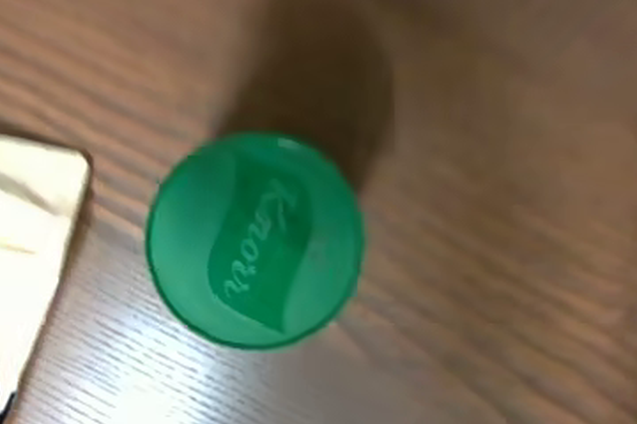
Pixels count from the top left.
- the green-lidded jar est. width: 64 millimeters.
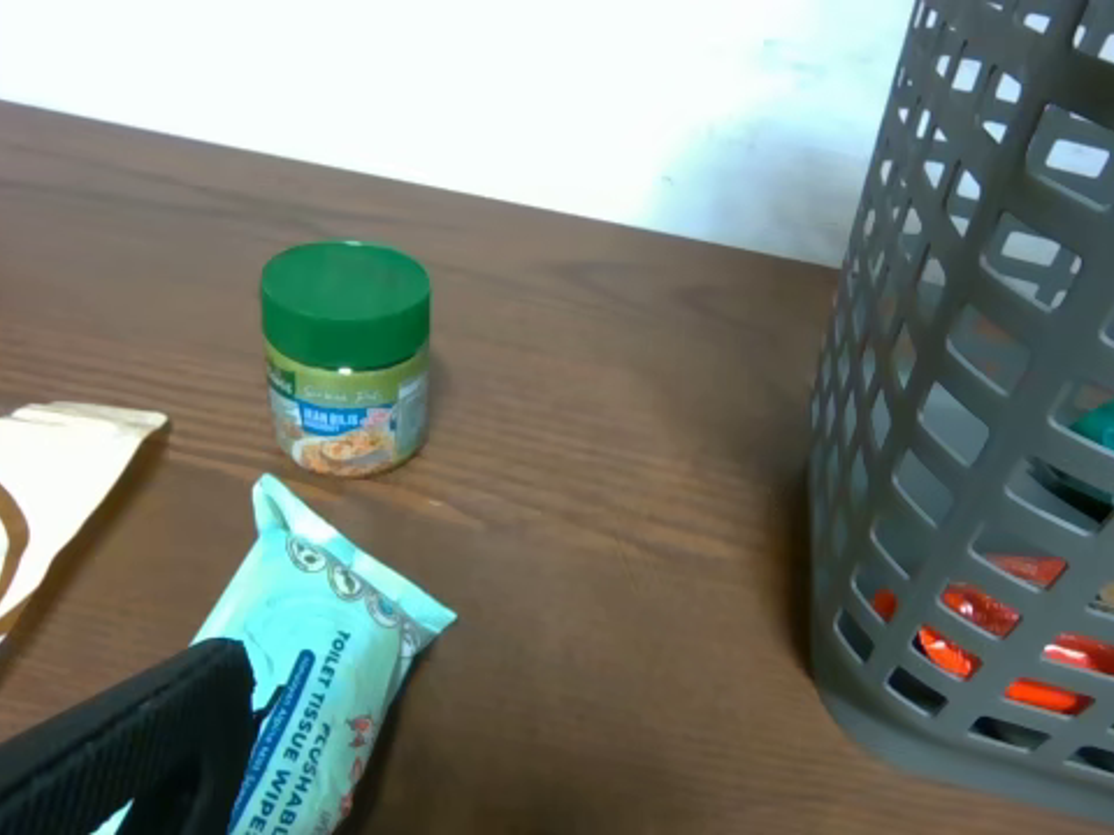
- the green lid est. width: 61 millimeters.
